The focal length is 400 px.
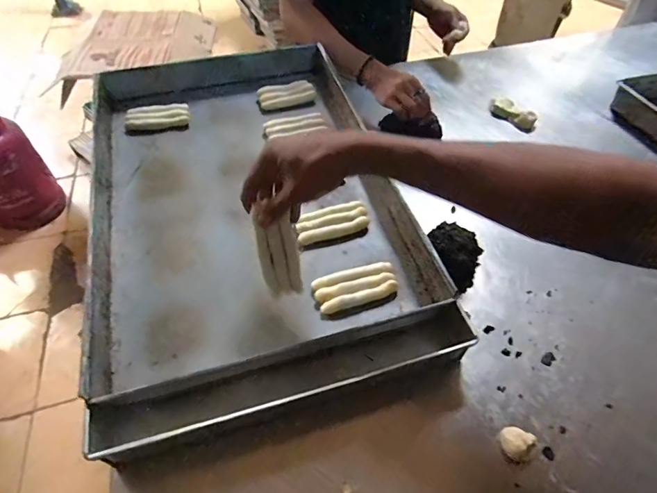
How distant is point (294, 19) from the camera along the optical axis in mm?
799

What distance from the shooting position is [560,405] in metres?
0.450

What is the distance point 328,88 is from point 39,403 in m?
1.308

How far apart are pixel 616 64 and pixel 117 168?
117.0 centimetres

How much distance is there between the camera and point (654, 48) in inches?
40.93

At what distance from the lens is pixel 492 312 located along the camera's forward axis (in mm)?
529

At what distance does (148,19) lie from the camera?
1.412 m

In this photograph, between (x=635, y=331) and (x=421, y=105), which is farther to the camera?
(x=421, y=105)

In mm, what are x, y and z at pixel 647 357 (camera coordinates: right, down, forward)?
(400, 139, 495)

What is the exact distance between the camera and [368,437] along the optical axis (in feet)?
1.461

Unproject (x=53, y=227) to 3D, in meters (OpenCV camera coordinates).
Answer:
(-1.248, -0.087, 1.797)

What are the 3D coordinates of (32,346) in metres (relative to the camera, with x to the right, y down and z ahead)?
(-1.029, 0.350, 1.378)

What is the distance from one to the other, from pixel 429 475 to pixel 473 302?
22.4 centimetres

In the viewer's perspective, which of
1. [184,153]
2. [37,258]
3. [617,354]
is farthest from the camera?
[37,258]

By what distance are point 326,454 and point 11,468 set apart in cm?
119.7

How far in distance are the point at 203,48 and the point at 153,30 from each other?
0.197m

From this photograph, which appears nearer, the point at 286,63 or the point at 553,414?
the point at 553,414

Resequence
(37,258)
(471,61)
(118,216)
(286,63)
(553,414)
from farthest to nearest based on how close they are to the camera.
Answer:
(37,258), (471,61), (286,63), (118,216), (553,414)

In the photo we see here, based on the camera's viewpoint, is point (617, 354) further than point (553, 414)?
Yes

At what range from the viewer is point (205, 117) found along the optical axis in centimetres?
73.2

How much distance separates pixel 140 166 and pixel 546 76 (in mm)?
938

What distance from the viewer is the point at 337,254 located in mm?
566

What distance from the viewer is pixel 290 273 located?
0.471m
